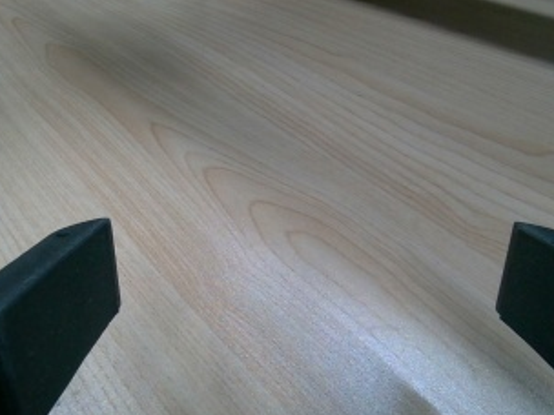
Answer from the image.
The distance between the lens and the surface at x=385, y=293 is 143 millimeters.
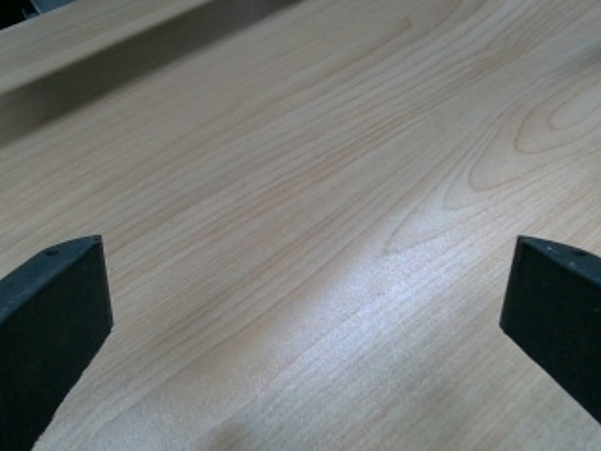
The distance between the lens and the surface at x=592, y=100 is 193 millimeters.
